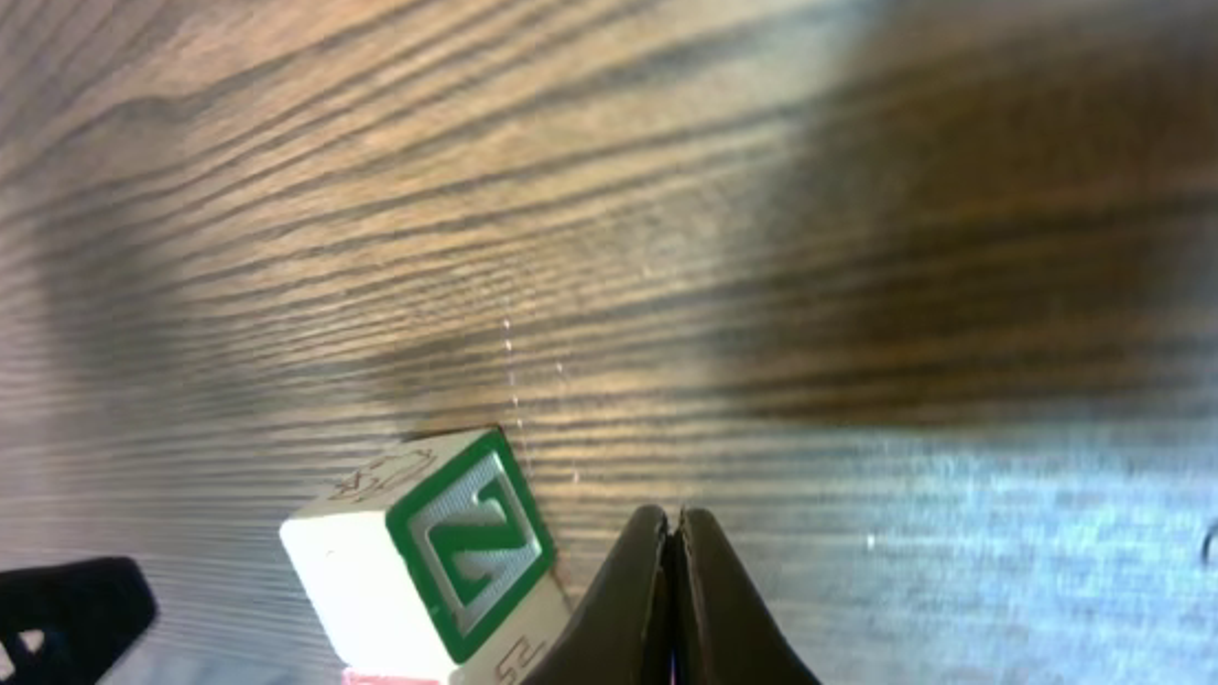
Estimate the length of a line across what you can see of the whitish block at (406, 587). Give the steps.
True span: about 4.1 cm
Edge pixels: (326, 627), (540, 523)
Span in the image = sqrt((540 - 326)^2 + (627 - 523)^2) = 238 px
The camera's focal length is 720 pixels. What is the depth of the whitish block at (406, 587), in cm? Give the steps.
Distance = focal length * true span / span in the image = 720 * 4.1 / 238 = 12.4 cm
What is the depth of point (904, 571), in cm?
10.9
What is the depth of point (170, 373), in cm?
18.6
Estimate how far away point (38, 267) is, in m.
0.199
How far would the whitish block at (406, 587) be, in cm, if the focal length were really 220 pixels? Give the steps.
Distance = focal length * true span / span in the image = 220 * 4.1 / 238 = 3.8 cm
